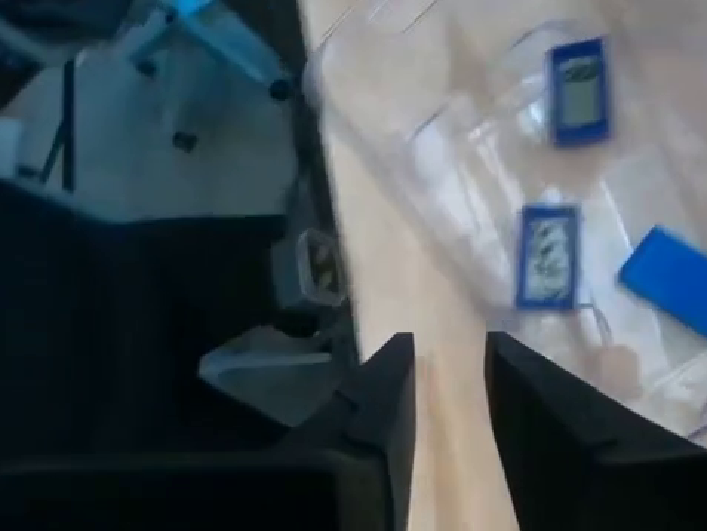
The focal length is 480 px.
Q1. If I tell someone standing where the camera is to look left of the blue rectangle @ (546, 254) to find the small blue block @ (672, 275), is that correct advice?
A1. No.

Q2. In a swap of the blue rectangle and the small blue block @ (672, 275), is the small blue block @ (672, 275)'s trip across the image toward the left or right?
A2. Left.

